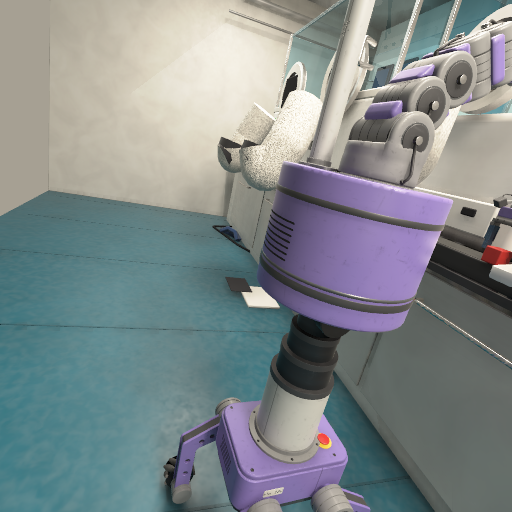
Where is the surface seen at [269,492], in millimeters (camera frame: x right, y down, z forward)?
(32, 561, 750)

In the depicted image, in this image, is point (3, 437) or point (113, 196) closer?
point (3, 437)

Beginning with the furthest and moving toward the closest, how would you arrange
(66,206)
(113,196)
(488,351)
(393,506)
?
1. (113,196)
2. (66,206)
3. (393,506)
4. (488,351)

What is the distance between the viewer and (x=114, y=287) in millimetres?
2203

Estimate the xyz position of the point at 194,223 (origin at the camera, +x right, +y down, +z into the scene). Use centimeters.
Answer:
(-83.6, -44.2, 429.8)

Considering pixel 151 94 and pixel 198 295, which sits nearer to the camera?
pixel 198 295

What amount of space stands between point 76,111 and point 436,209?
473.3 centimetres

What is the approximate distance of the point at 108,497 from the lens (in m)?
0.977

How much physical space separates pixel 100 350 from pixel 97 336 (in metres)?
0.123

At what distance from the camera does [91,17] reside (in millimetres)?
3766

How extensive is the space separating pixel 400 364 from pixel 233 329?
101.2 cm

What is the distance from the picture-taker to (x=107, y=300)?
2.028m

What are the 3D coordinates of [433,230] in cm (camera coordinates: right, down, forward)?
(30.5, -4.4, 54.4)

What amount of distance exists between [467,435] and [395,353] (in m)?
0.386

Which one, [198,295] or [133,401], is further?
[198,295]

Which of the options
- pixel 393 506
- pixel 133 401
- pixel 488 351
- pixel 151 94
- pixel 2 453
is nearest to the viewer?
pixel 488 351

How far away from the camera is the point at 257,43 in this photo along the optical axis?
4327mm

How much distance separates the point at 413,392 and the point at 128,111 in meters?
4.490

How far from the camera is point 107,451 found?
111.1 centimetres

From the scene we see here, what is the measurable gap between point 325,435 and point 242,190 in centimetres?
354.9

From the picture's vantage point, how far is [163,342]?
68.80 inches

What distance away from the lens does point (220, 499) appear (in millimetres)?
1041

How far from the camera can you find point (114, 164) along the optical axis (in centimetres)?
439.1
